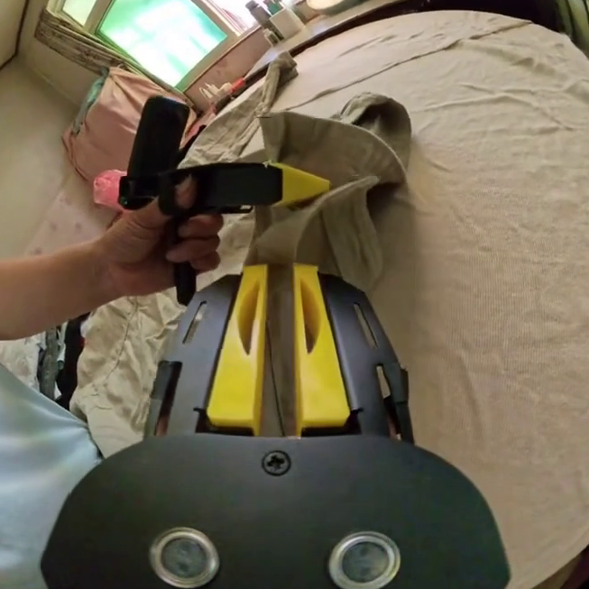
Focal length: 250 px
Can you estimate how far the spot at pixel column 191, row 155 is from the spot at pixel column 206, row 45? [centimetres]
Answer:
About 174.7 centimetres
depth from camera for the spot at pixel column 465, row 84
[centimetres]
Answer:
About 22.7 centimetres
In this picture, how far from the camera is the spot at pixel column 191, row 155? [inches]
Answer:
About 21.2 inches
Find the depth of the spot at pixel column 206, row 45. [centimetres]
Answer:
About 124.8 centimetres
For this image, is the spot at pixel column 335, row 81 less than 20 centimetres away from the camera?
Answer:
No
